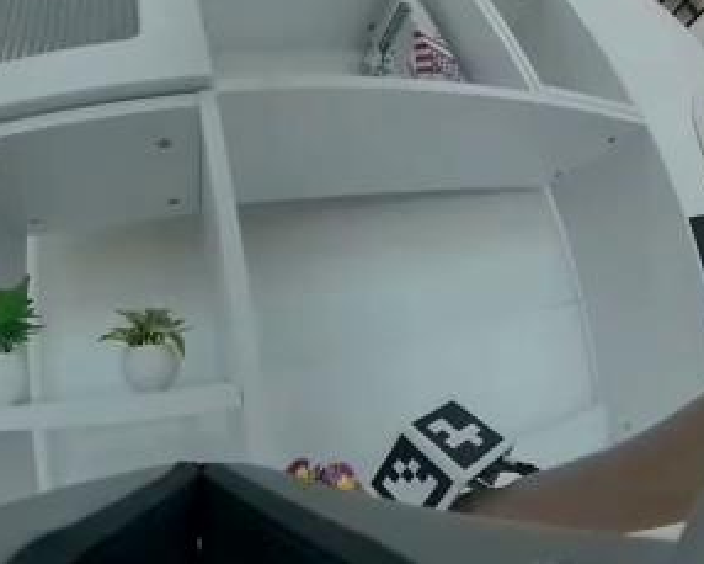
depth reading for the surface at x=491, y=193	73.4 cm
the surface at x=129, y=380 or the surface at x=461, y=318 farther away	the surface at x=461, y=318
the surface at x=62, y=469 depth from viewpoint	38.8 cm
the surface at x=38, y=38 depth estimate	22.4 cm
